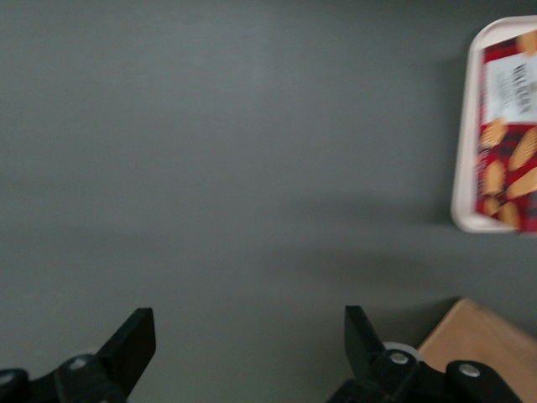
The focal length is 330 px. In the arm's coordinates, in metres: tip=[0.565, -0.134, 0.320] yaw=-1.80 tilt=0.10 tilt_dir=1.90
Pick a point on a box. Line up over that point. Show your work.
Box: pixel (504, 160)
Going straight down, the gripper lands at: (280, 194)
Error right in the image ≈ 0.285 m
Error up in the image ≈ 0.048 m
Image right, in the arm's axes = (cos(yaw), sin(yaw)) = (cos(-1.80), sin(-1.80)) = (-0.227, -0.974)
Image up, in the arm's axes = (-sin(yaw), cos(yaw)) = (0.974, -0.227)
Move = error right * image right + error up * image up = 0.285 * (-0.227, -0.974) + 0.048 * (0.974, -0.227) = (-0.018, -0.288) m
New position = tip + move = (0.565, -0.134) + (-0.018, -0.288) = (0.547, -0.422) m
Distance to move = sqrt((-0.018)^2 + (-0.288)^2) = 0.289 m
Lined up before the move (within 0.02 m)? 0.289 >= 0.02, so no
